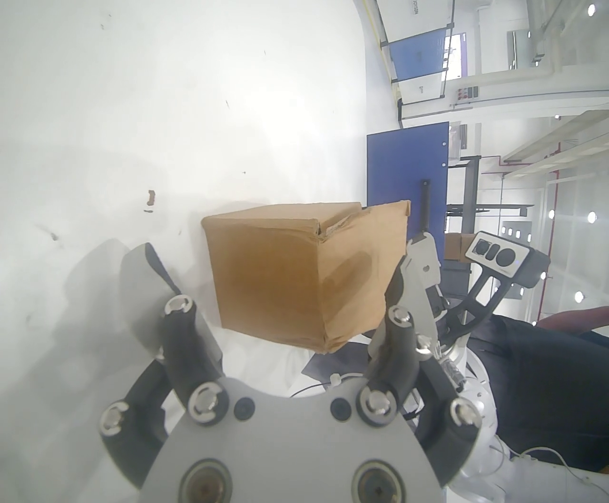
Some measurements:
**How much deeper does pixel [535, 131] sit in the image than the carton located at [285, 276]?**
~4.575 m

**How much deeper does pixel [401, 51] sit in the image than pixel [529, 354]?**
~3.157 m

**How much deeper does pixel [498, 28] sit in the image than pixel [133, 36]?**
~3.717 m

